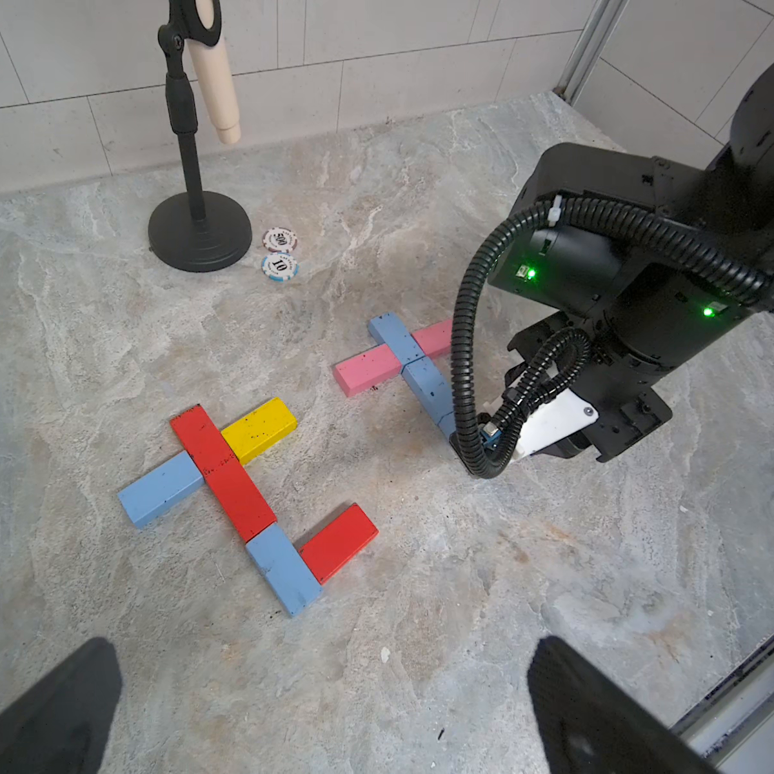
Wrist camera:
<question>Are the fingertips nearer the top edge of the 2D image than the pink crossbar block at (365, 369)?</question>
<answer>no</answer>
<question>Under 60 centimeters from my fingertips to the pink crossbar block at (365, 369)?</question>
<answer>yes</answer>
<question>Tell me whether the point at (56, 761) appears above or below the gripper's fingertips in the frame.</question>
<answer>below</answer>
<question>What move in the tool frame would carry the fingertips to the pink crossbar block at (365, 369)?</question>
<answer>3.7 centimeters to the right, 7.1 centimeters down, 32.1 centimeters forward</answer>
